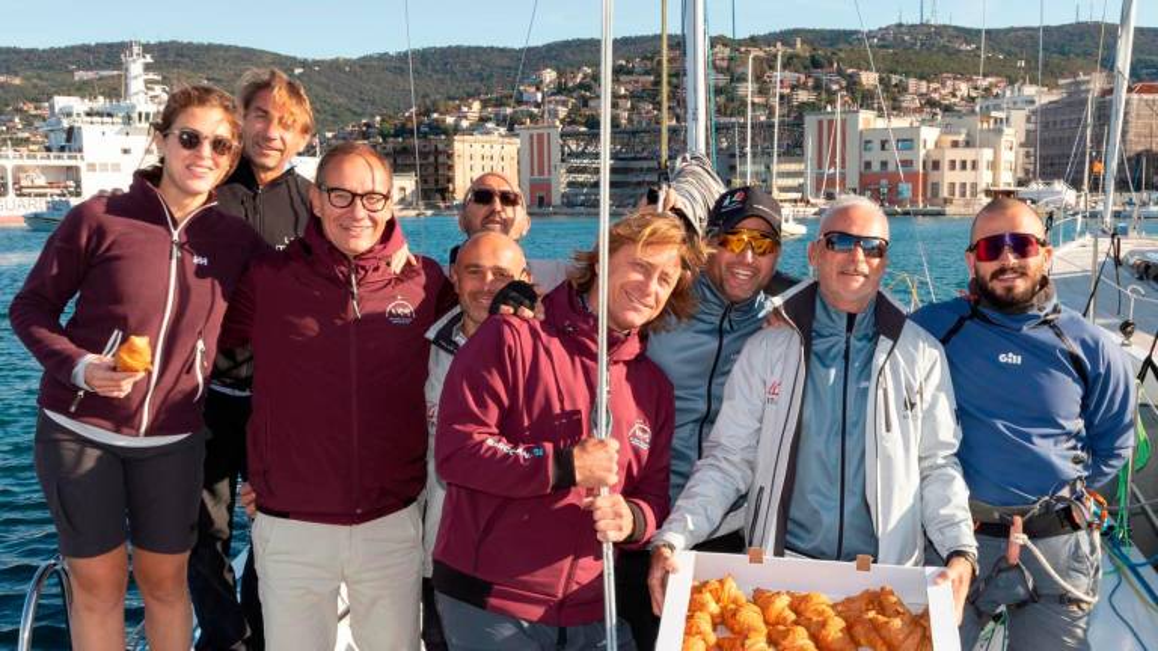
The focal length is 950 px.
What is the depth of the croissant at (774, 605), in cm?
202.5
